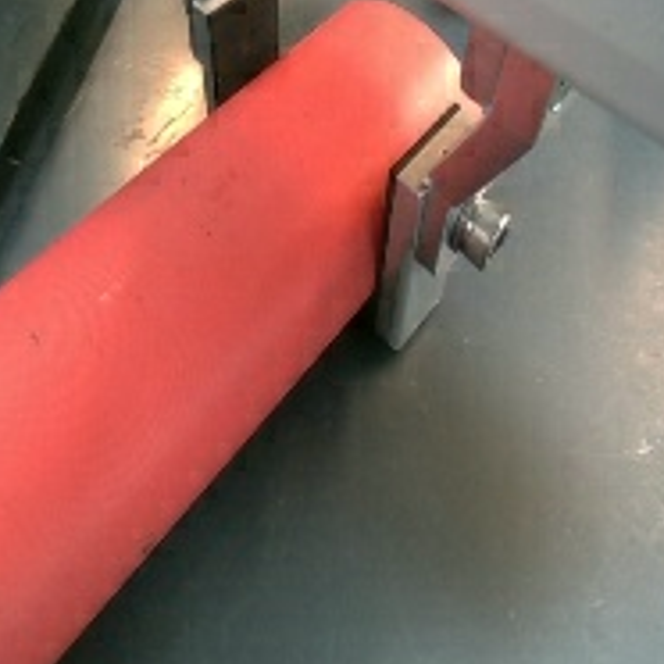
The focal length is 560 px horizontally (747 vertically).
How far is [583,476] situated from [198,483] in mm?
88

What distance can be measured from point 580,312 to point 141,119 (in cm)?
13.6

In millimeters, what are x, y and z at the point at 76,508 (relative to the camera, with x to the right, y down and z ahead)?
(-41, 21, 87)

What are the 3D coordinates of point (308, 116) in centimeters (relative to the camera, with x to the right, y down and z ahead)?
(-0.5, -3.5, 12.0)

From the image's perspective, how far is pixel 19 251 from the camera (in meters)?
0.147

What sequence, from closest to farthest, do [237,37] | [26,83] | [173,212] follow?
1. [173,212]
2. [237,37]
3. [26,83]

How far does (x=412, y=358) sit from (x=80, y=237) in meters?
0.081

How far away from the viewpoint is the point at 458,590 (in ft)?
0.393

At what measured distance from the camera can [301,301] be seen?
0.112 m

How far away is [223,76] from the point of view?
0.445ft

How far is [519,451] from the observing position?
0.134m

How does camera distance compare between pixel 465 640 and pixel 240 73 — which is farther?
pixel 240 73

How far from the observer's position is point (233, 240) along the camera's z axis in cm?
10.5

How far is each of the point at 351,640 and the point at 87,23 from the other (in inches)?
6.79

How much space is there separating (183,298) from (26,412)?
2.9cm

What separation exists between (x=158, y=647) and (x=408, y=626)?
5.1 cm

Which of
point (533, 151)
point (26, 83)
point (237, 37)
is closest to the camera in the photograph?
point (237, 37)

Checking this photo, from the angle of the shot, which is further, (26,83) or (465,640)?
(26,83)

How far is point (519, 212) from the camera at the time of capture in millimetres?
167

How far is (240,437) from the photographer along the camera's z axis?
0.366 feet

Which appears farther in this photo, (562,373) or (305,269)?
(562,373)

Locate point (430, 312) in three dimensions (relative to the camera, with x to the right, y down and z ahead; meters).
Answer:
(0.026, -0.004, 0.150)

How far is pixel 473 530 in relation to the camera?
12.5 cm
